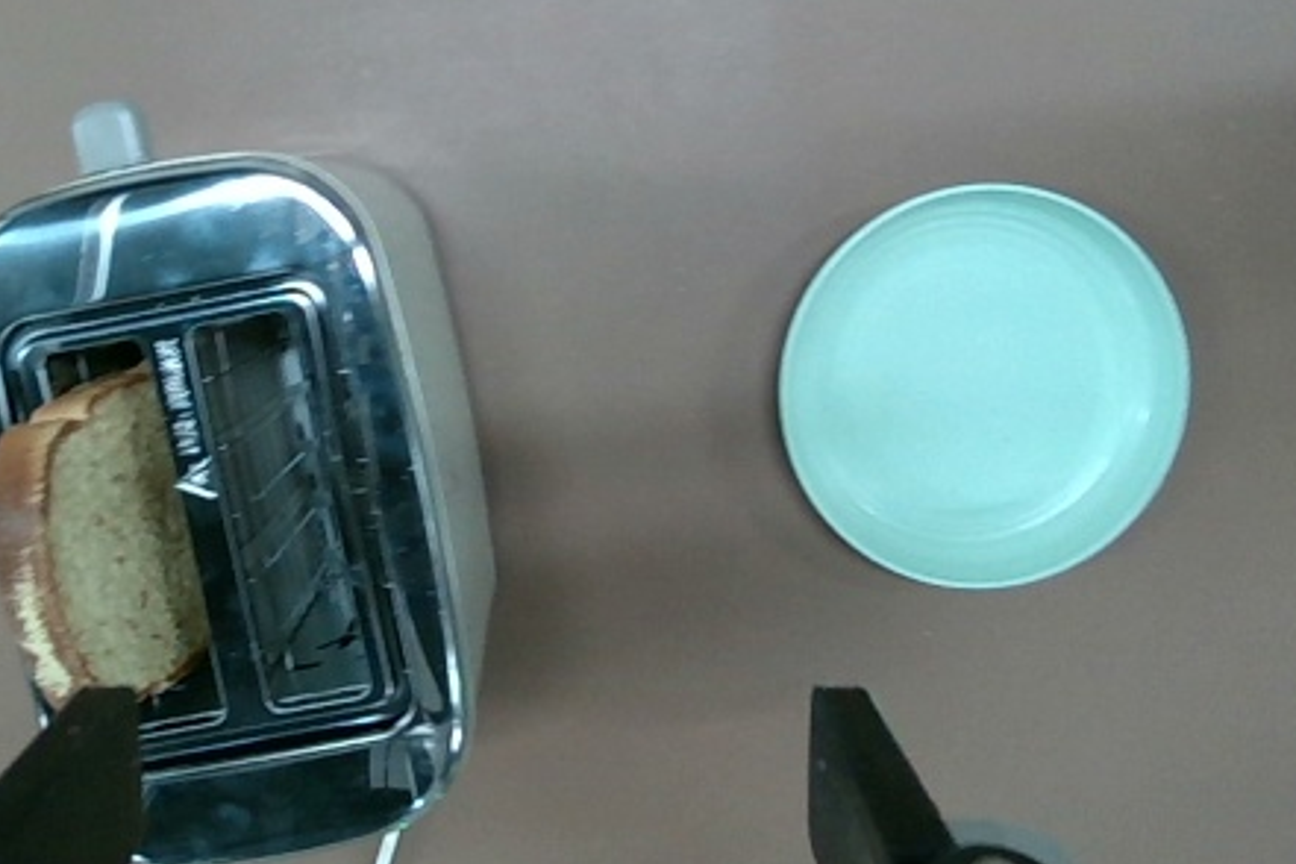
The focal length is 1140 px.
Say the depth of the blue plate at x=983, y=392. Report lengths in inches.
~22.2 in
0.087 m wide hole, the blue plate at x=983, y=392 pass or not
nope
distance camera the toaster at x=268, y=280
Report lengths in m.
~0.385 m
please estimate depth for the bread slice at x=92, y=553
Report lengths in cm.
~36.6 cm
